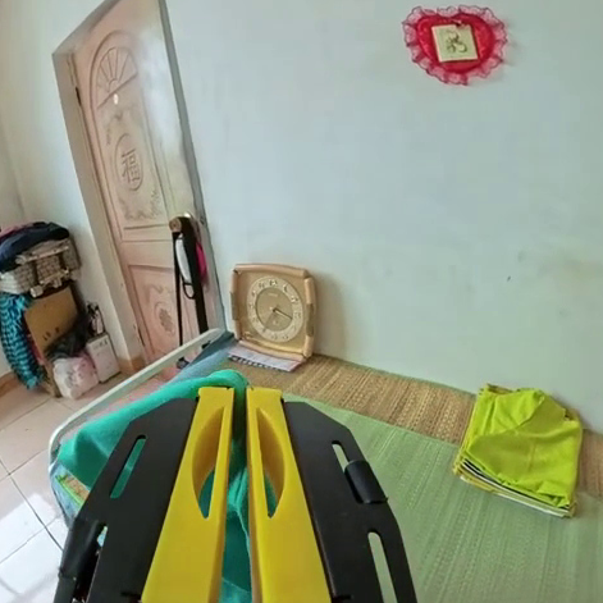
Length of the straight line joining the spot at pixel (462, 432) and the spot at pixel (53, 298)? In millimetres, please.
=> ~2471 mm
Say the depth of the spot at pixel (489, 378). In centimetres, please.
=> ~103.6 cm
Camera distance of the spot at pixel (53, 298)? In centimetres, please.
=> ~208.4 cm
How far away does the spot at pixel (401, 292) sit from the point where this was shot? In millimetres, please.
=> ~1127 mm
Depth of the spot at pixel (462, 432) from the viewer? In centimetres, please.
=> ~93.3 cm
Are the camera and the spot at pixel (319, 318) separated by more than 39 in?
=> yes
